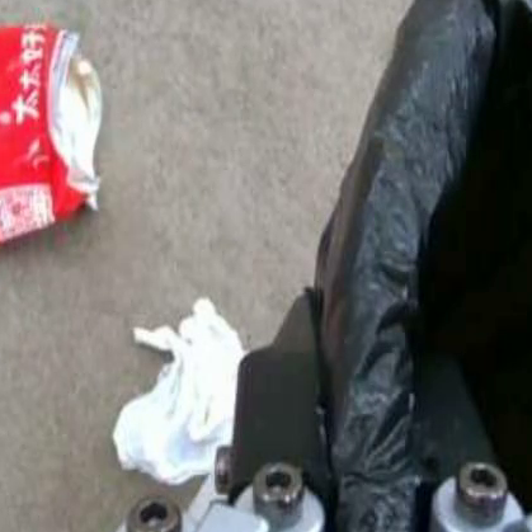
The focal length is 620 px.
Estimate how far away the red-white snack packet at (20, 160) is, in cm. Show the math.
Actual size ≈ 14.4 cm
Edge pixels: (18, 235), (26, 26)
Size in pixels = √((26 − 18)² + (235 − 26)²) = 209 px
Distance from the camera = focal length × actual size ÷ size in pixels = 620 × 14.4 ÷ 209 = 42.7 cm
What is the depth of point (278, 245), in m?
0.510
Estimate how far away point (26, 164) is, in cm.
41.2
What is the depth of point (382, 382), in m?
0.098
